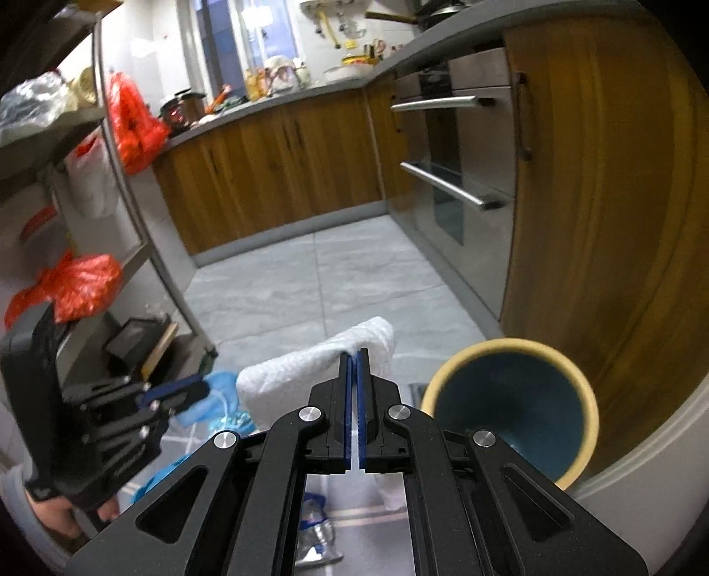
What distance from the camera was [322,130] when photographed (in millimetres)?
1201

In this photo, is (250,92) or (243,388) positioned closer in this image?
(243,388)

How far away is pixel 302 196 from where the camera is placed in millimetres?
1388

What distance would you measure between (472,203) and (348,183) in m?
1.014

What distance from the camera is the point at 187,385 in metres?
0.164

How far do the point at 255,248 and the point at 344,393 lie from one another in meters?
1.562

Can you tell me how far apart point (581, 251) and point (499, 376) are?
24.6 centimetres

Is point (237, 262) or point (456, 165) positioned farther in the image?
point (237, 262)

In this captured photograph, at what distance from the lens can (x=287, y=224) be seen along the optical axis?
1.467m

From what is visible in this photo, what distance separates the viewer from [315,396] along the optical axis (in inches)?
3.70

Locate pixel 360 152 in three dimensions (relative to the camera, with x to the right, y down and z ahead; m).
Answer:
(0.031, -0.736, 1.300)

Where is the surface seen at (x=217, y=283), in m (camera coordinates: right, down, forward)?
(-0.714, -0.047, 1.297)

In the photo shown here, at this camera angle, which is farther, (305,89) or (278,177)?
(278,177)

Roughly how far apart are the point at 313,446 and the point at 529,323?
543 mm

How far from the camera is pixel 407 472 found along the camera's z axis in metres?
0.066

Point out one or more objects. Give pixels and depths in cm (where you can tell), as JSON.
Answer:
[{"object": "bin", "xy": [510, 398], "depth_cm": 42.3}, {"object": "wooden cabinet", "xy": [598, 177]}]

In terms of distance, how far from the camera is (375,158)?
4.374 ft

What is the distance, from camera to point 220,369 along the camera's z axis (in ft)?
2.652
